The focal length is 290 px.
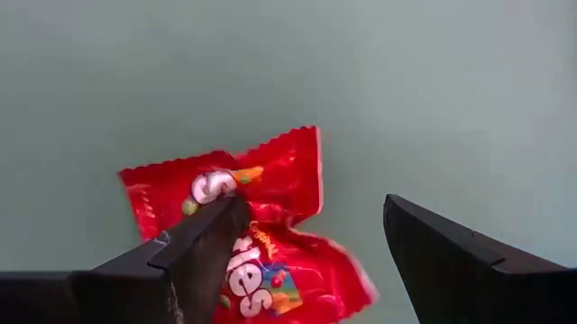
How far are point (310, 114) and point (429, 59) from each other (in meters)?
0.059

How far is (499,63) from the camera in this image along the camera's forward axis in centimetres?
13.7

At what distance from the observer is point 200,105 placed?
0.351 ft

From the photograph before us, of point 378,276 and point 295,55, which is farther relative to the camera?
point 378,276

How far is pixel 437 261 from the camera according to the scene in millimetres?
76

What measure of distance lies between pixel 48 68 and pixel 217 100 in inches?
2.11

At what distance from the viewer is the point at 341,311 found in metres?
0.107

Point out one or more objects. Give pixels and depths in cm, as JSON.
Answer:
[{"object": "red packet", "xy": [262, 226], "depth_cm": 10.5}]

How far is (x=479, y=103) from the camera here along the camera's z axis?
137mm

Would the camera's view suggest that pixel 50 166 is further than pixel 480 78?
No

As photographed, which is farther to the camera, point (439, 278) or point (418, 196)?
point (418, 196)

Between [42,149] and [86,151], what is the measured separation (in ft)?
0.042

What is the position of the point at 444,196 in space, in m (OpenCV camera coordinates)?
(0.075, 0.017, 0.141)

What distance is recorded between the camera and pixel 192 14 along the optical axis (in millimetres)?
101

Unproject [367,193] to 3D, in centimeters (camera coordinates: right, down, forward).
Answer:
(3.5, 1.4, 13.0)

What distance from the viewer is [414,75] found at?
12.7cm

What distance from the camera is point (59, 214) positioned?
0.331ft

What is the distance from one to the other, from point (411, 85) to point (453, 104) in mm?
25
